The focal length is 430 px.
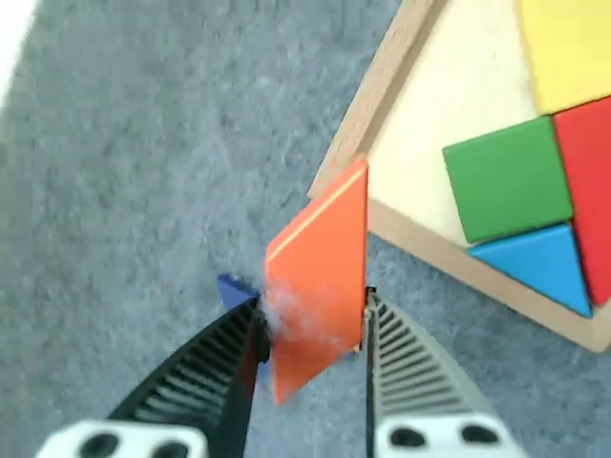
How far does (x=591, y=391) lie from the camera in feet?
0.543

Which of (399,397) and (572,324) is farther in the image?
(572,324)

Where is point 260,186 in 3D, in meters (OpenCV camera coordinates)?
(-0.019, -0.018, 0.181)

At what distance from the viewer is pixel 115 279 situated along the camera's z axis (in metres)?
0.211

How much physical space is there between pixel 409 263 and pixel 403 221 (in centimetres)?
1.9

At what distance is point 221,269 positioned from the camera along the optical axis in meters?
0.195

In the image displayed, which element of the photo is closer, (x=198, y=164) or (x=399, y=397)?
(x=399, y=397)

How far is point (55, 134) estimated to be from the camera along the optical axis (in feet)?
0.659

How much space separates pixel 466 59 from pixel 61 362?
0.243m

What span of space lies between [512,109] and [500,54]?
0.018 meters

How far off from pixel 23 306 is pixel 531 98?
258 millimetres

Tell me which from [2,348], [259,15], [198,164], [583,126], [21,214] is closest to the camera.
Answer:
[583,126]

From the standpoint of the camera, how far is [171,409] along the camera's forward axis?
8.2 centimetres

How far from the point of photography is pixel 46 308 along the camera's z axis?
0.747 feet

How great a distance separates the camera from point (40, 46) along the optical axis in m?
0.192

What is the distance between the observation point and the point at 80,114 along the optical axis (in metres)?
0.195

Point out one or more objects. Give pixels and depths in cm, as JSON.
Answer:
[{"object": "orange parallelogram", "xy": [320, 278], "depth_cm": 11.3}]

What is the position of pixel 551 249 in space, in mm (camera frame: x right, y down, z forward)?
(84, 7, 148)
